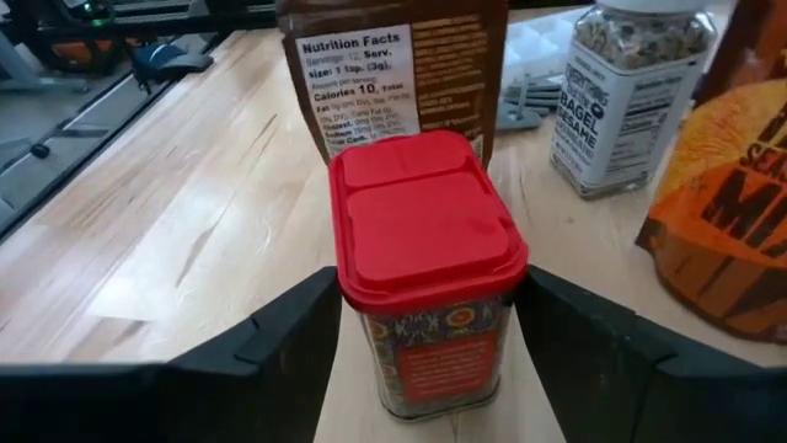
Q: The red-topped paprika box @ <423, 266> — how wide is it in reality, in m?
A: About 0.044 metres.
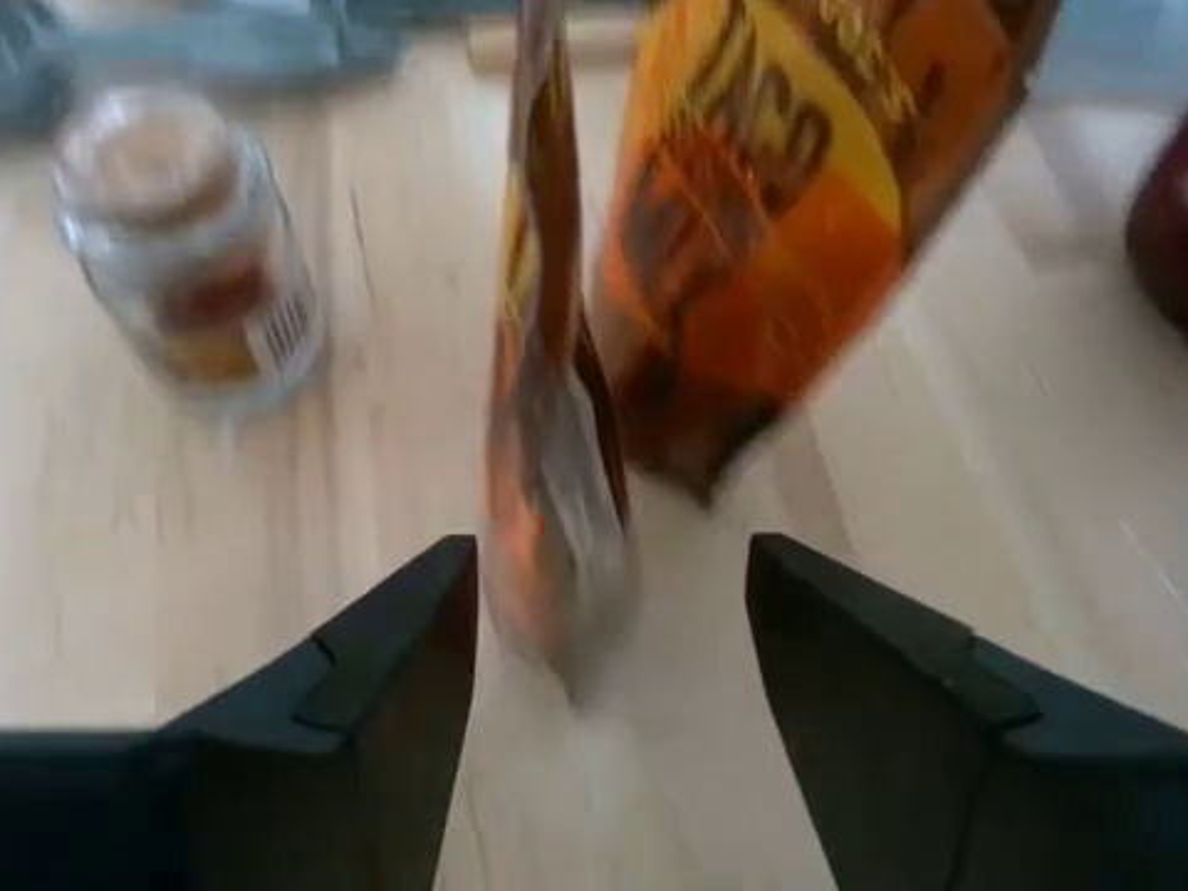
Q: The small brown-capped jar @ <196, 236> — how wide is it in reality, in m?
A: About 0.040 metres.
